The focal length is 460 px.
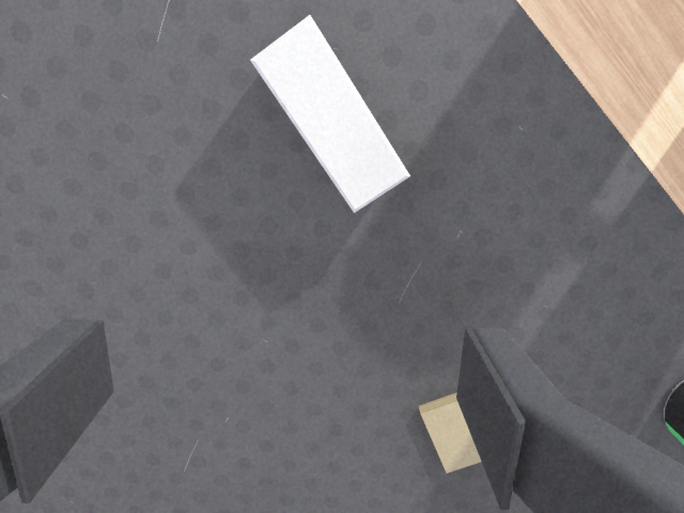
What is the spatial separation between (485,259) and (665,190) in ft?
0.317

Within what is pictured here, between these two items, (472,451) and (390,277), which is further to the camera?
(472,451)

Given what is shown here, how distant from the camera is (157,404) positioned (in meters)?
0.279

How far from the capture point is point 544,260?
252 mm

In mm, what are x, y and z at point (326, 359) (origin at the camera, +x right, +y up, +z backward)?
(-9, -60, -270)

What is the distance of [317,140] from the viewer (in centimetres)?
19.2

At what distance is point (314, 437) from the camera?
0.288m

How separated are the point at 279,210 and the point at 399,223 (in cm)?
6.3

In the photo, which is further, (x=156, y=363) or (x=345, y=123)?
(x=156, y=363)

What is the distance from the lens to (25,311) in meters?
0.259

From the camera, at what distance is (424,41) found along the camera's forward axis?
0.216 meters

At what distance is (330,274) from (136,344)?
0.120 metres

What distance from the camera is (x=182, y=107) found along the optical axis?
0.225m

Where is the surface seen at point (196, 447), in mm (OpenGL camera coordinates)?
(-91, -119, -290)

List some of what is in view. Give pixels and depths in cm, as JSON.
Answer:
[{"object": "block", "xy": [330, 114], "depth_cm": 18.9}, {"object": "tile", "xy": [449, 433], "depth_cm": 27.9}]

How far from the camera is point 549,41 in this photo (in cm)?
21.6

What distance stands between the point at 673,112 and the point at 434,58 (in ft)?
0.398
